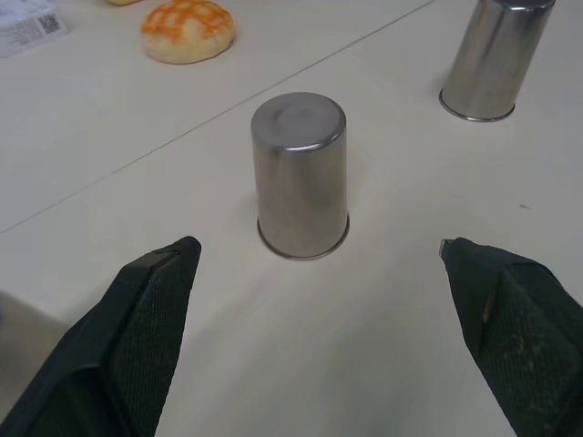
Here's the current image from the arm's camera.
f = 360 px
Seen from the camera, which is farther off, the surface at 157,43 or the surface at 287,218?
the surface at 157,43

Order the surface at 267,164 and the surface at 273,83 by distance to the camera: which is closest?
the surface at 267,164

What's the distance from my viewpoint to the surface at 521,339?
approx. 6.6 cm

distance from camera to the surface at 117,165?
approx. 29.1 cm

What is the distance between the camera and the surface at 37,217?
approx. 26.3 cm

Roughly how far is the surface at 37,217 from the surface at 117,165 in the actual scene?
approx. 6.9 cm

